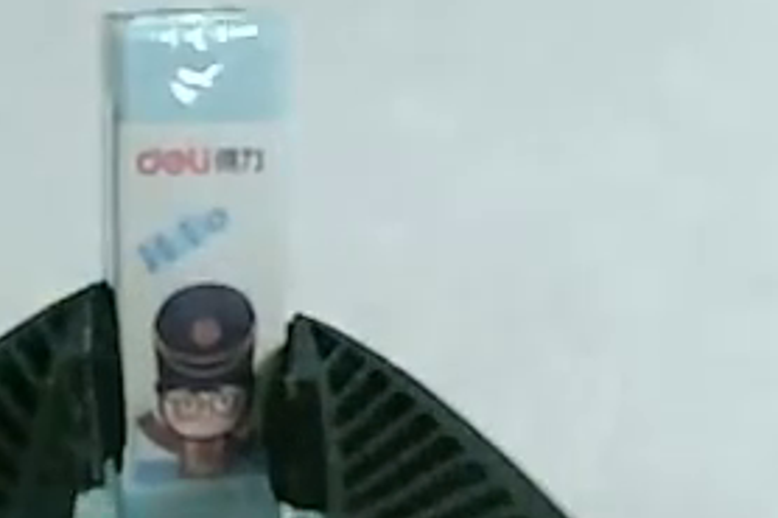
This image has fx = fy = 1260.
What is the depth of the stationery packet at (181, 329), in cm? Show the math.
True size ≈ 1.7 cm
Endpoints: (121, 329), (281, 329)
Size in the image = 281 - 121 = 160 px
Distance from the camera = focal length × true size / size in the image = 1260 × 1.7 / 160 = 13.4 cm
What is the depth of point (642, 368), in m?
0.329
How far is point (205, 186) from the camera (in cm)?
13.2
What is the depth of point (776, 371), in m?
0.329
